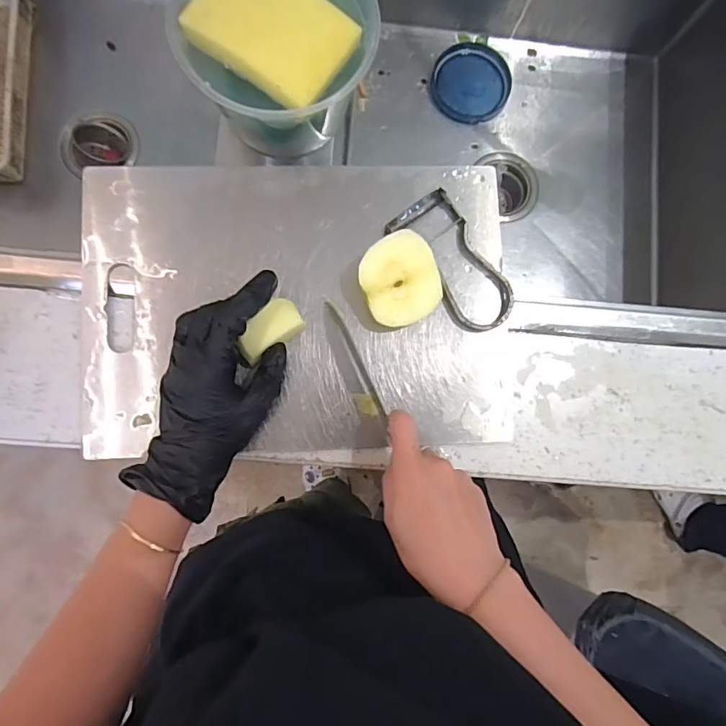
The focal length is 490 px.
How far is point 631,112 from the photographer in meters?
0.780

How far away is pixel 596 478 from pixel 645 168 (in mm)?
578

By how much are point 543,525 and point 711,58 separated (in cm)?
92.9

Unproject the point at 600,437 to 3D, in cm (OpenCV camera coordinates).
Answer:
(19.5, 6.1, 40.5)

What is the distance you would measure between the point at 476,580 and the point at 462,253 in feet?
0.804

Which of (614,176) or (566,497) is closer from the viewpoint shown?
(614,176)

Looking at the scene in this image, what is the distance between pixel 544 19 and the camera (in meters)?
0.727

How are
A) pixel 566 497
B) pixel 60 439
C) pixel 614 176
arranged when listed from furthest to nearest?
pixel 566 497
pixel 614 176
pixel 60 439

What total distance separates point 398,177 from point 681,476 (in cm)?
33.8

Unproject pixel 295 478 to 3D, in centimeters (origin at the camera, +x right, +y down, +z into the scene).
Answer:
(-15.5, 26.5, 113.4)

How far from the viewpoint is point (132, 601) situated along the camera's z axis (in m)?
0.292

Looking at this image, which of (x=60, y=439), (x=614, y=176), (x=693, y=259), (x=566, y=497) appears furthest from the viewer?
(x=566, y=497)

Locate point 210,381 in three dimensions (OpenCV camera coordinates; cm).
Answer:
(-10.0, 1.2, 32.4)

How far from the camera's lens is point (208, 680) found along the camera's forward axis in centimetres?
22.0

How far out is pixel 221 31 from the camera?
13.53 inches

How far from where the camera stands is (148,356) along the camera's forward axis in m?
0.390

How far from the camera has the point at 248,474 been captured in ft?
3.873

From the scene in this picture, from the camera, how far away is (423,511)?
12.33 inches

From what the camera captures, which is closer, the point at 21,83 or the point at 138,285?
the point at 138,285

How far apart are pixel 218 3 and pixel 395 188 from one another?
177 millimetres

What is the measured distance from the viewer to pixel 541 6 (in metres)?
0.719

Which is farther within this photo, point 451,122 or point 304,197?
point 451,122

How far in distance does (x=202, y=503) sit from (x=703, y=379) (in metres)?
0.411
